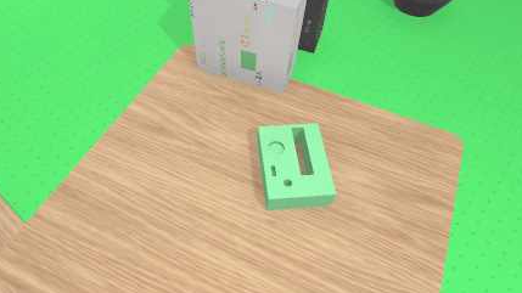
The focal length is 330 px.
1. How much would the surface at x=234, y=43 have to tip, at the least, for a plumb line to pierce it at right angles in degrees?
90
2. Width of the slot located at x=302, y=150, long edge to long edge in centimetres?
1.5
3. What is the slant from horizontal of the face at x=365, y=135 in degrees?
0
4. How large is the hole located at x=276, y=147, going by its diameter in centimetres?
1.9
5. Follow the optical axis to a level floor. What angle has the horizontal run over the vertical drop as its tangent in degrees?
35
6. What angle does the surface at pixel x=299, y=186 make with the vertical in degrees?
90
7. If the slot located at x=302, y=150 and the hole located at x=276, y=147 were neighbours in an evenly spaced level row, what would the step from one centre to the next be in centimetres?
3.0
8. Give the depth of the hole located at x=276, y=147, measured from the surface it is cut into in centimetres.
0.5
